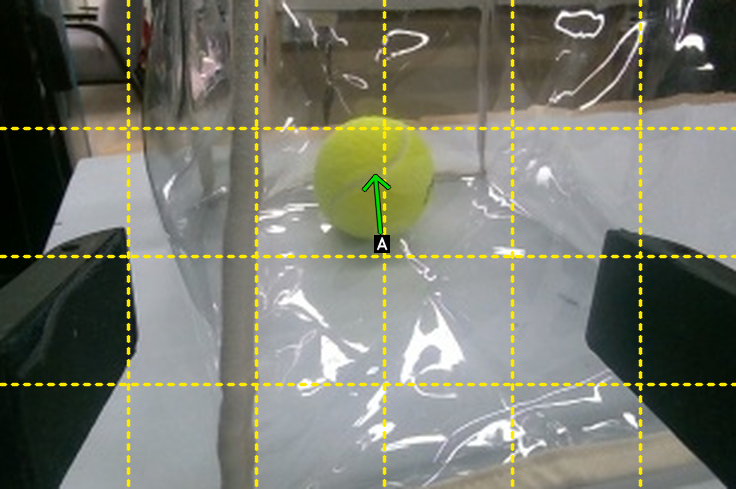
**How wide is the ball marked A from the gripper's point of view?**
Best guess: 64 millimetres.

